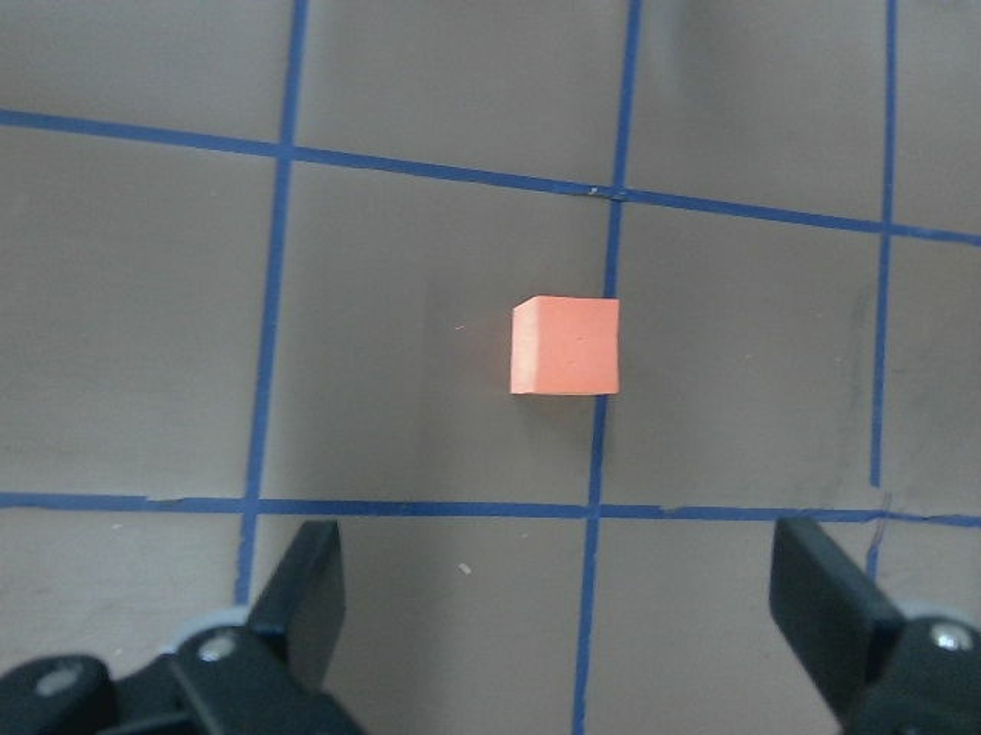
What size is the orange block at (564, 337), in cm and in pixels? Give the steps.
Actual size ≈ 6.3 cm
Opposite edges: (564, 297), (564, 394)
Apparent size = 394 − 297 = 97 px
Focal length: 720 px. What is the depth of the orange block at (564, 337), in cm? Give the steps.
Distance from the camera = focal length × actual size / apparent size = 720 × 6.3 / 97 = 46.8 cm
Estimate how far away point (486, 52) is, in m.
0.519
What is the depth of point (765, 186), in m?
0.564
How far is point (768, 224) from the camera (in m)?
0.563
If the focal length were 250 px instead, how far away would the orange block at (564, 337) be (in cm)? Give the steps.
Distance from the camera = focal length × actual size / apparent size = 250 × 6.3 / 97 = 16.2 cm
